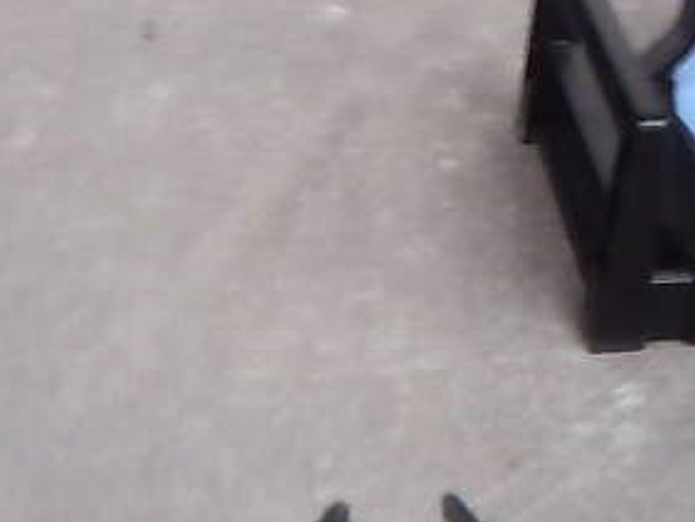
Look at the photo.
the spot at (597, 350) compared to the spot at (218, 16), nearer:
the spot at (597, 350)
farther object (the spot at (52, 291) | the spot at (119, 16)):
the spot at (119, 16)
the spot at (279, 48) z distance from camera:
45.7 cm
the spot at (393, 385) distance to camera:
31.4 cm
